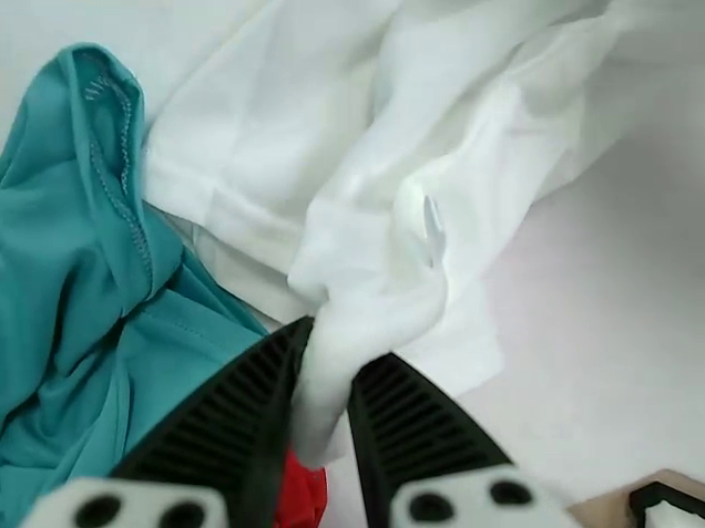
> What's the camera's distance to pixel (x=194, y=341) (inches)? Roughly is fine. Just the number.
8
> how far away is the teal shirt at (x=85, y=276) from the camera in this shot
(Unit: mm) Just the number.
191
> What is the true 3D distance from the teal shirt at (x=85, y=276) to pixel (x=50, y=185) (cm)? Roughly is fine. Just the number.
4
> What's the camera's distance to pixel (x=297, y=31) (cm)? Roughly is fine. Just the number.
19
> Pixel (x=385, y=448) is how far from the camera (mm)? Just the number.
92
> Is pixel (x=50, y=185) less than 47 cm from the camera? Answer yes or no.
yes
